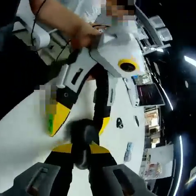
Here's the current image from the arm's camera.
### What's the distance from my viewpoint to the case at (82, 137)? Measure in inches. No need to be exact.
5

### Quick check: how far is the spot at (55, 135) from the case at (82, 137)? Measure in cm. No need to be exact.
4

